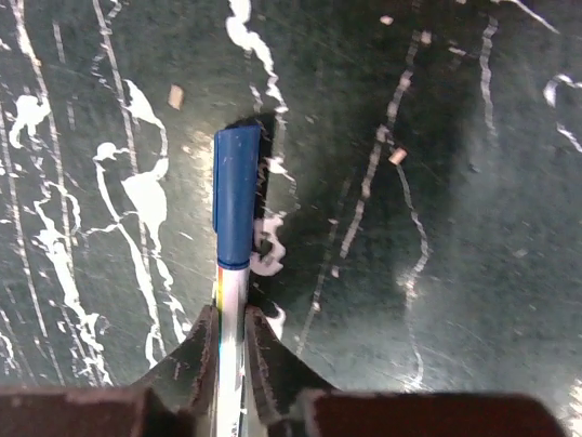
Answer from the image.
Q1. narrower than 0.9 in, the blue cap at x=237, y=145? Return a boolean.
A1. True

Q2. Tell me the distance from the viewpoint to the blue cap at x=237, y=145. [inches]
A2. Roughly 5 in

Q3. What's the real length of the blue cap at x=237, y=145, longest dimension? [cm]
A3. Roughly 4 cm

